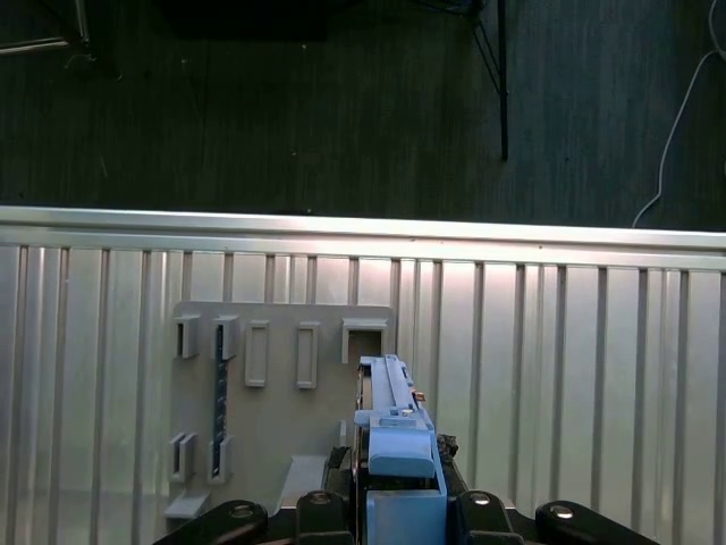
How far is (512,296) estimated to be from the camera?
428mm

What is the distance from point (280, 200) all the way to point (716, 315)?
103.0 cm

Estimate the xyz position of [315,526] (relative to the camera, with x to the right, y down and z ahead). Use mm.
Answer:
(-10, 54, 97)

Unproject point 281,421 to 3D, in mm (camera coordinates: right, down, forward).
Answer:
(-75, 134, 416)

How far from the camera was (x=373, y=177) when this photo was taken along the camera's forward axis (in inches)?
49.17

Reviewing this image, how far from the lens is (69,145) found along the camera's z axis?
1254 mm

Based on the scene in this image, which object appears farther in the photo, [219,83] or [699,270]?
[219,83]

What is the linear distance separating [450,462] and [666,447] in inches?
15.90

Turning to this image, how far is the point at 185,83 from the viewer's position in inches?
49.34

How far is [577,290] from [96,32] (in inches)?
56.97

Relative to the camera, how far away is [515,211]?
49.13 inches

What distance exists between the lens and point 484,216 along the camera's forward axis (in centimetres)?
124.7

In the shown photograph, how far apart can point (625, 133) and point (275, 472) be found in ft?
4.311

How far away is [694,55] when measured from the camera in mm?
1262

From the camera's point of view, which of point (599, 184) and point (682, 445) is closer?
point (682, 445)

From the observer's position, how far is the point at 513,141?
1251 millimetres

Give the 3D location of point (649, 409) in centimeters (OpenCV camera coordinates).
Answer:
(27.6, 12.7, 42.8)

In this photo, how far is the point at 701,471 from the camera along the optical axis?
16.80 inches

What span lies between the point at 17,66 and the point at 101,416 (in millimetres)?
1325

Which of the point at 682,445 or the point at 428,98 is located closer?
the point at 682,445

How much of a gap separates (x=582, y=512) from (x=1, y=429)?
1.694 ft
